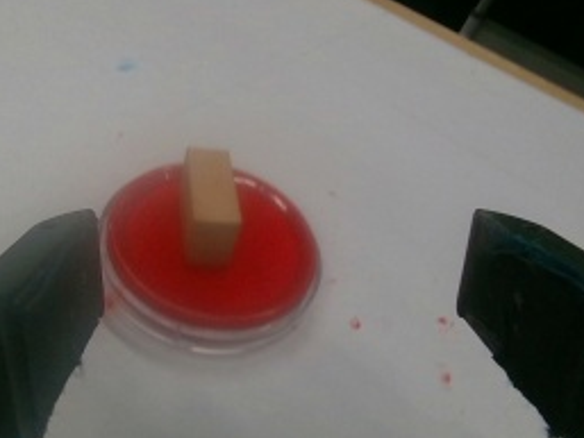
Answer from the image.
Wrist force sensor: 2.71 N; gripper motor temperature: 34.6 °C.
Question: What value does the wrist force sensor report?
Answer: The wrist force sensor reports 2.71 N.

Question: Taking the block seen at (210,205) as the closer one, how much farther is the spot at (128,200)?
Answer: 0.023 m.

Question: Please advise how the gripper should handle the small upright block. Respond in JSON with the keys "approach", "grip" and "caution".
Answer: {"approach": "from above, with the jaws open on either side of the block", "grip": "close gently on two opposite flat sides", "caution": "lift straight up so as not to tip what is beneath it"}

Question: Now determine: the spot at (14,137) or the spot at (194,53), which is farther from the camera?
Answer: The spot at (194,53).

Question: hey which is further back, the spot at (448,89) or the red dish seen at (210,293)
Answer: The spot at (448,89).

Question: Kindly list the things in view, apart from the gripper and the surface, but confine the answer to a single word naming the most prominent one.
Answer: Dish

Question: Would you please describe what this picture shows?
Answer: A tan rectangular block stands on a round, red-filled clear dish on a pale, red-speckled surface, with two dark gripper jaws at the sides of the view.

